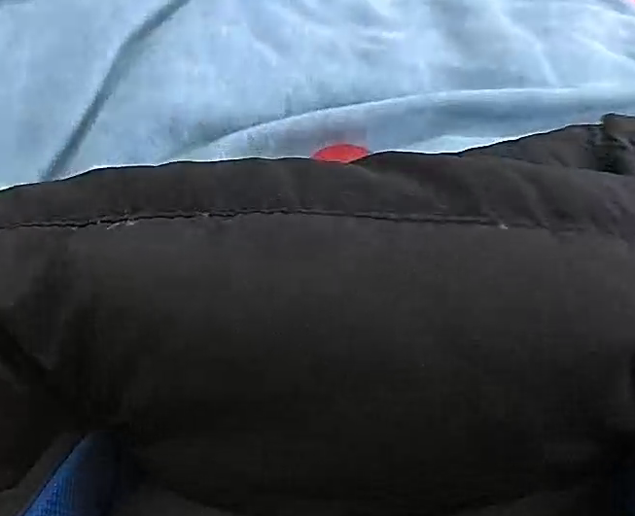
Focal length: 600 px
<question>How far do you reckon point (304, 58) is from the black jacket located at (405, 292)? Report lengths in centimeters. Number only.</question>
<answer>17.3</answer>
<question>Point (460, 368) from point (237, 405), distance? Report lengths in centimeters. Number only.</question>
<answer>3.6</answer>
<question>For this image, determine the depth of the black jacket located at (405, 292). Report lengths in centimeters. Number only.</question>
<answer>9.1</answer>
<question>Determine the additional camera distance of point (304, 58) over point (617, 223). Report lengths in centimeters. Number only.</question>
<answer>14.1</answer>
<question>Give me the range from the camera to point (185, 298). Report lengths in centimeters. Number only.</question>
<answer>9.3</answer>
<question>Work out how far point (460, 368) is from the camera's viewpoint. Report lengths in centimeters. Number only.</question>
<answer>8.8</answer>
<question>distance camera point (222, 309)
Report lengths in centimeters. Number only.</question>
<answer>9.2</answer>
